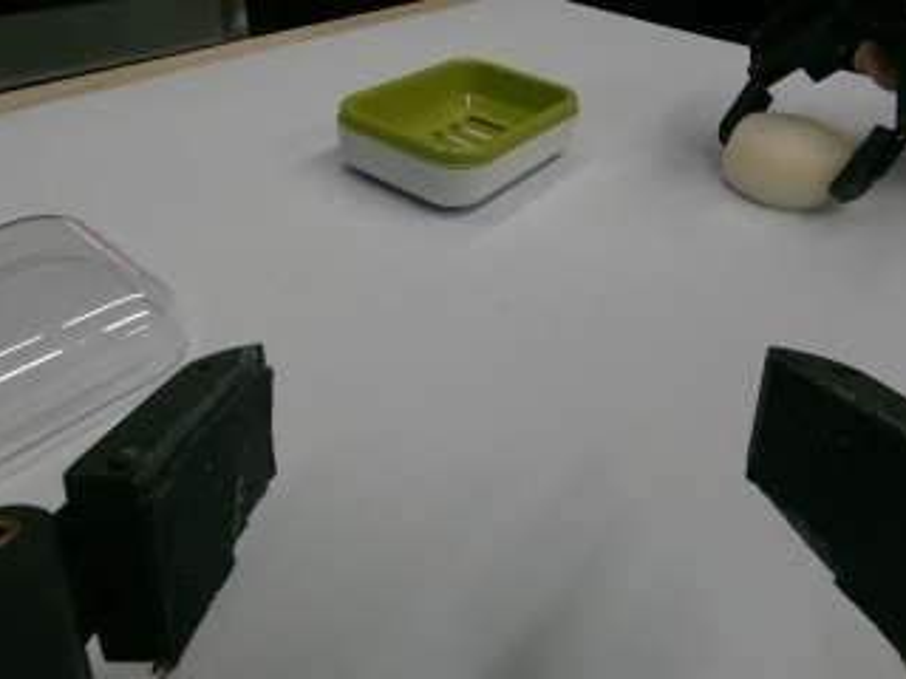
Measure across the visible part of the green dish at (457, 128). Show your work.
Actual size ≈ 14.2 cm
Edge pixels: (351, 169), (576, 94)
Apparent size = √((576 - 351)² + (169 - 94)²) = 237 px
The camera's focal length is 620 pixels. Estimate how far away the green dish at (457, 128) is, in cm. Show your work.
Depth = focal length × actual size / apparent size = 620 × 14.2 / 237 = 37.1 cm
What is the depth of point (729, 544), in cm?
19.7
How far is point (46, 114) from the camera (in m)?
0.37
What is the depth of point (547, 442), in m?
0.22
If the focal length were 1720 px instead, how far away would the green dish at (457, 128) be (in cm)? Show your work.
Depth = focal length × actual size / apparent size = 1720 × 14.2 / 237 = 103.1 cm
